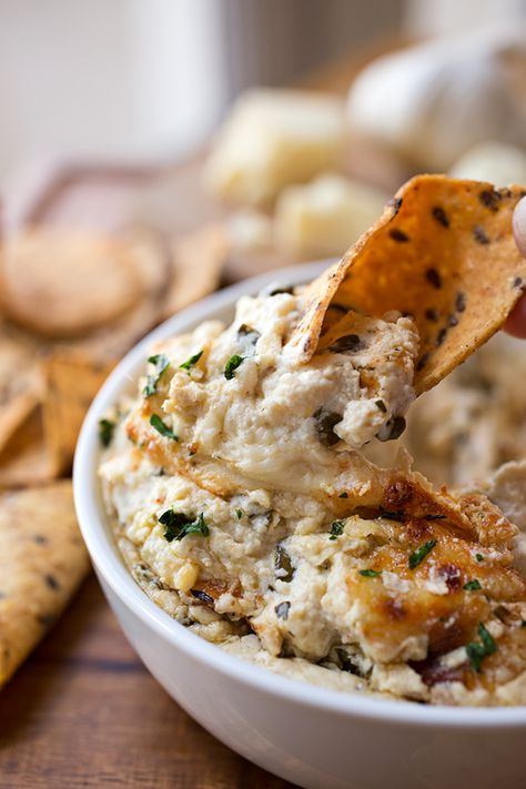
Estimate the distance from the camera to the cheese cube at pixel (x=274, y=143). (in millimetres) A rough figure will do.
=> 443 mm.
Is the separation between the parsley flake at pixel (x=481, y=648) and the camera under 160 mm?
=> No.
What is the depth value of the tortilla chip at pixel (x=69, y=402), in millimetres? A rough figure will do.
=> 337 mm.
Tell me how far into the scene the point at (x=12, y=465) sits, measured from the camera. (in millimetres) A rough figure will do.
=> 347 mm.
I want to know how far the point at (x=523, y=405) is from the camera. (in millimetres) A rough figure will do.
=> 336 mm.
Guess how far the point at (x=56, y=371) is from the lens. (in millimetres) A rough figure will do.
=> 337 mm.
